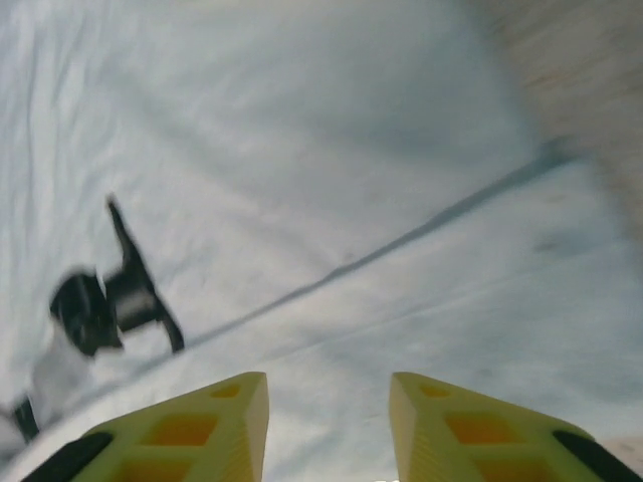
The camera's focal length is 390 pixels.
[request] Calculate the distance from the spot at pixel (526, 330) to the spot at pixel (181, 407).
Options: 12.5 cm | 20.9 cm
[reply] 12.5 cm
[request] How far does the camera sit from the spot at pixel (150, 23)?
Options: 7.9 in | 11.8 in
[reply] 7.9 in
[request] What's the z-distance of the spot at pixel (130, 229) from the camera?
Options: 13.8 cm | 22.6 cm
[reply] 22.6 cm
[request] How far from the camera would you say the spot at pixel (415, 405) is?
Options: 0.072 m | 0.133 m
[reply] 0.072 m
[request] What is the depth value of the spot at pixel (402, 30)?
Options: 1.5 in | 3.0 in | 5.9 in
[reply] 5.9 in
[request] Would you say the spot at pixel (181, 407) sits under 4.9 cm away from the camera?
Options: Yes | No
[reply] No
